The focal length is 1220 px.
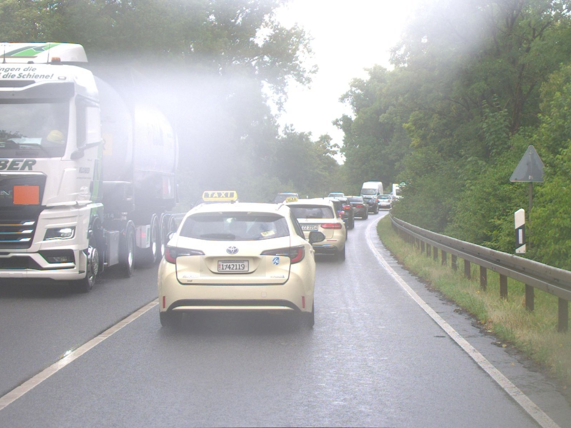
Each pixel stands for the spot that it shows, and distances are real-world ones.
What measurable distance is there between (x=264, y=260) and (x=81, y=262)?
6.66 m

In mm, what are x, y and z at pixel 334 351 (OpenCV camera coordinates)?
(487, 1343, 12033)

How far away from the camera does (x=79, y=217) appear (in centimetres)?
1873

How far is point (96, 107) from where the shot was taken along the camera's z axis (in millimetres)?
19045

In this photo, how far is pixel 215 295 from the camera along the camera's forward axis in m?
12.8

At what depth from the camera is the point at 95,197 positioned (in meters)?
18.8

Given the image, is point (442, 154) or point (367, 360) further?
point (442, 154)

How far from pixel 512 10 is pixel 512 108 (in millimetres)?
3797

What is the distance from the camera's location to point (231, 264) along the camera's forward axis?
12.8 meters

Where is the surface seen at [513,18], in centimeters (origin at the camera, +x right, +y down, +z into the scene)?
(825, -704, 4428)

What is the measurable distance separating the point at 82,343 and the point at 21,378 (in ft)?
8.05

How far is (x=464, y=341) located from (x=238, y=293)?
247 centimetres

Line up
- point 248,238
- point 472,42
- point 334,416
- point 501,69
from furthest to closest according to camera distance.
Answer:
point 472,42
point 501,69
point 248,238
point 334,416

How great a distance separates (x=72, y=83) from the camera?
1899 centimetres

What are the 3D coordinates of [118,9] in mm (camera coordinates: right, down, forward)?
(-7938, -9642, 58097)

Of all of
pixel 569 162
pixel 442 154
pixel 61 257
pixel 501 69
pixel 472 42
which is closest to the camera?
pixel 61 257

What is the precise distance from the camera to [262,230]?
1485 cm

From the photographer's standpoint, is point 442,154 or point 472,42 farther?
point 442,154

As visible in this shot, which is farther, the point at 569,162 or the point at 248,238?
the point at 569,162

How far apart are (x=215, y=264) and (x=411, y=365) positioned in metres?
2.65

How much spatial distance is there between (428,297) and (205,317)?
6492mm

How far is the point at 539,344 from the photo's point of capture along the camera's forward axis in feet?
40.1

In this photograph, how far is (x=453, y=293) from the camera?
18744 millimetres
